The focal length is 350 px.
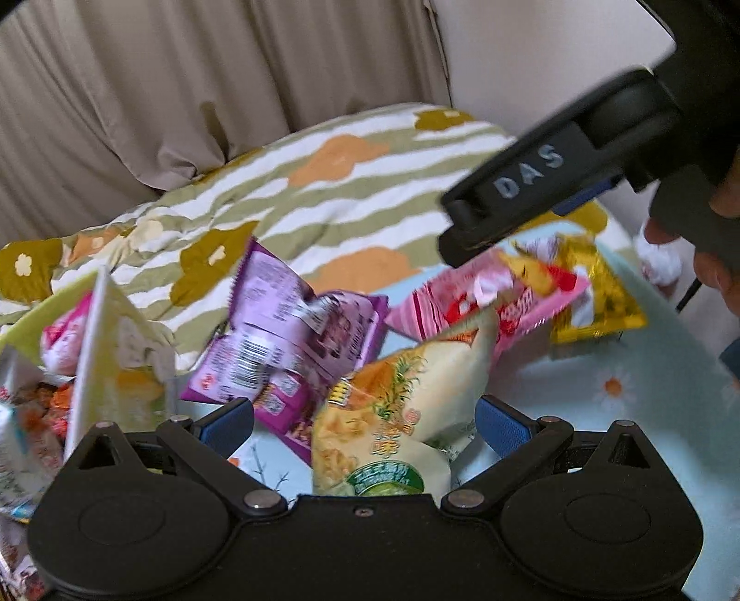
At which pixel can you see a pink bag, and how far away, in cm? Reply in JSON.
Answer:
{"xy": [490, 296], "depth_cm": 19.1}

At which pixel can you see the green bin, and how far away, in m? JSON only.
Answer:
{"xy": [115, 351], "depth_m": 0.194}

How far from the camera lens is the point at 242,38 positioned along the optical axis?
32.21 inches

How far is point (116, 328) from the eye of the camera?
0.203 m

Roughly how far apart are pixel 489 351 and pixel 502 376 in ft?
0.292

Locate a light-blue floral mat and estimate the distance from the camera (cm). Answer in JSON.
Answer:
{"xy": [648, 370], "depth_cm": 19.5}

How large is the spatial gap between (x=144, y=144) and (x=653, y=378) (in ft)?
4.526

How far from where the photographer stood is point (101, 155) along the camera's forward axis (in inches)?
34.79

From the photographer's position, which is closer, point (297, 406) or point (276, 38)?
point (297, 406)

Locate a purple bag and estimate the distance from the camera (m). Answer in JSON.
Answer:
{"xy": [296, 342], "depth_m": 0.193}

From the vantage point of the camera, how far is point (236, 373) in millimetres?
185

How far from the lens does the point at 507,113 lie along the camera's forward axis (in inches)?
36.24

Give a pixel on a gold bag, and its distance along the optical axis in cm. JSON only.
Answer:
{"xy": [596, 291], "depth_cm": 19.9}

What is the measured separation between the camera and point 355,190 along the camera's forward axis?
745 millimetres

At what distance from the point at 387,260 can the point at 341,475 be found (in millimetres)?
490

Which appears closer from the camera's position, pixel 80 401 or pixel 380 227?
pixel 80 401

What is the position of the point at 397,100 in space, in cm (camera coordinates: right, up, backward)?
(13.3, 88.5, -116.8)

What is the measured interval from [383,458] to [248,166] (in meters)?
0.996

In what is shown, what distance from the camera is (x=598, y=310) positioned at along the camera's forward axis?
0.658ft

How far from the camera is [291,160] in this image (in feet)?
2.917

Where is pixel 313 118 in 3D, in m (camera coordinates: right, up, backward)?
(-0.197, 0.794, -1.165)

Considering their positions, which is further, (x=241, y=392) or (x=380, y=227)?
(x=380, y=227)
